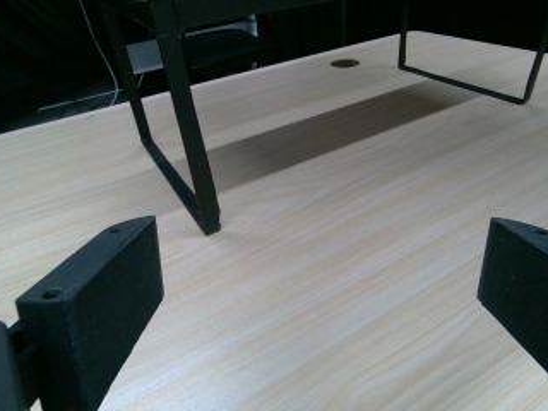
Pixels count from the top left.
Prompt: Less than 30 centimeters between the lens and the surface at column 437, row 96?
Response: no

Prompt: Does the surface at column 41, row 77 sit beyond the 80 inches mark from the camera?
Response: yes

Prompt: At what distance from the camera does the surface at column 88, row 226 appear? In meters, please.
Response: It's 0.422 meters away.

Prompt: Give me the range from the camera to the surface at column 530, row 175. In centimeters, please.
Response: It's roughly 41.5 centimeters from the lens.

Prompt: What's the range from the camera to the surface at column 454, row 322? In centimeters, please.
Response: 27.2 centimeters or so.

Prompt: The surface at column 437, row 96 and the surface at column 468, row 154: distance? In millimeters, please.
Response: Around 210 millimeters, point to point.

